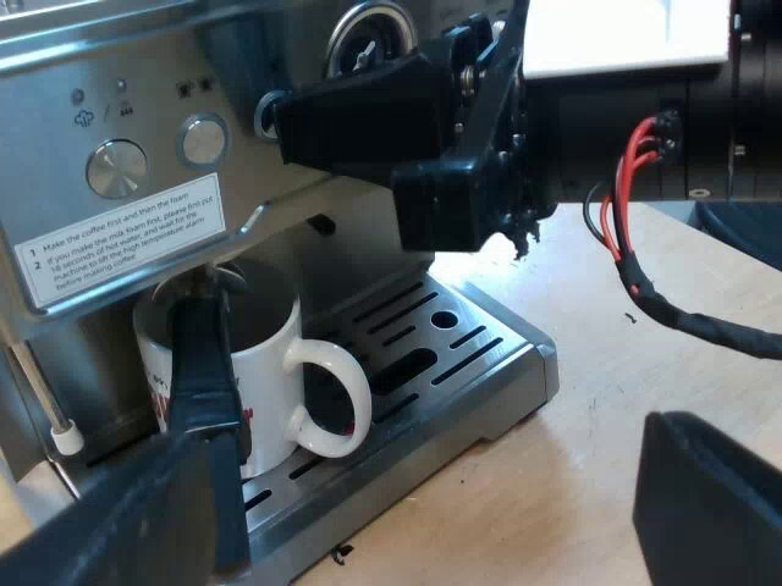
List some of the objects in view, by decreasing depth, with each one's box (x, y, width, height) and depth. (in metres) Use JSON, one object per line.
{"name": "white mug", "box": [133, 260, 238, 219], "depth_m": 0.353}
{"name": "black portafilter", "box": [169, 266, 81, 313], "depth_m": 0.257}
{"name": "silver espresso machine", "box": [0, 0, 558, 584], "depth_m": 0.230}

